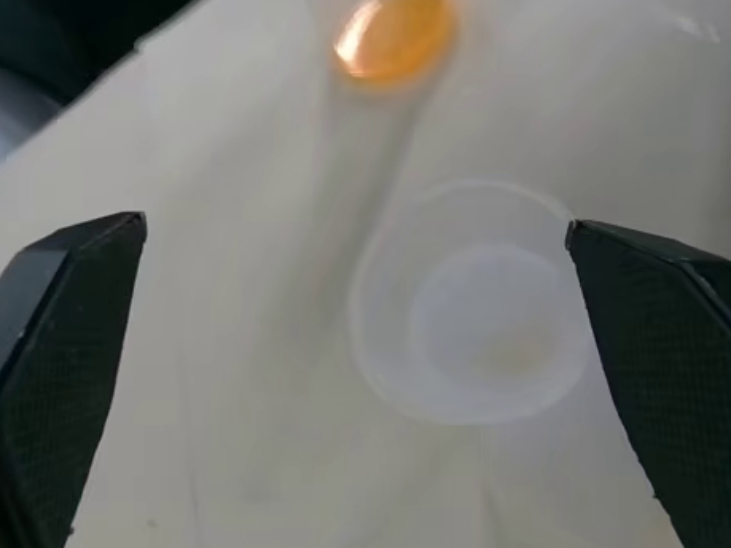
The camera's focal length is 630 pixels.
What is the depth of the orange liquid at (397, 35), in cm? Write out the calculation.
Actual size ≈ 9.1 cm
Opposite edges: (338, 58), (453, 14)
Apparent size = √((453 − 338)² + (58 − 14)²) = 123 px
Depth = focal length × actual size ÷ apparent size = 630 × 9.1 ÷ 123 = 46.6 cm
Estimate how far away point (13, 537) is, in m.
0.063
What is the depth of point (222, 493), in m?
0.345
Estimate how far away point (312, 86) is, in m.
0.515
